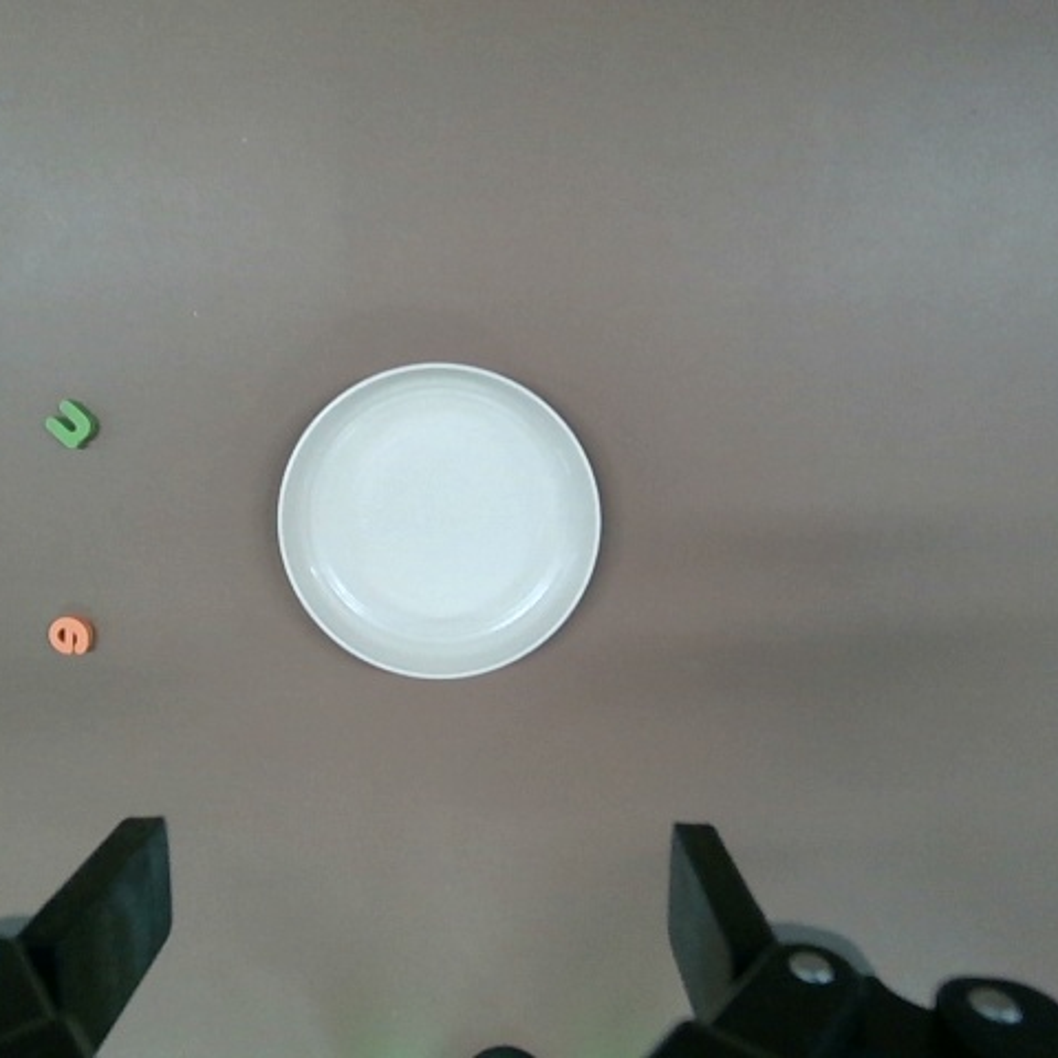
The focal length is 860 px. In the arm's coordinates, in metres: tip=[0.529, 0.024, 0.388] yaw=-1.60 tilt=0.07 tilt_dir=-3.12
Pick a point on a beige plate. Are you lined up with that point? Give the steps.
Beige plate: pixel (439, 519)
Going straight down, the gripper lands at: (458, 511)
Offset right in the picture ~ -0.012 m
Offset up in the picture ~ -0.004 m
Picture right, in the arm's axes = (cos(yaw), sin(yaw)) = (cos(-1.60), sin(-1.60)) = (-0.029, -1.000)
Picture up, in the arm's axes = (-sin(yaw), cos(yaw)) = (1.000, -0.029)
Move = offset right * picture right + offset up * picture up = -0.012 * (-0.029, -1.000) + (-0.004) * (1.000, -0.029) = (-0.004, 0.012) m
Goal = tip + move = (0.529, 0.024) + (-0.004, 0.012) = (0.525, 0.036) m
Distance to move = sqrt((-0.004)**2 + 0.012**2) = 0.013 m
Lined up (within 0.02 m)? 0.013 < 0.02, so yes
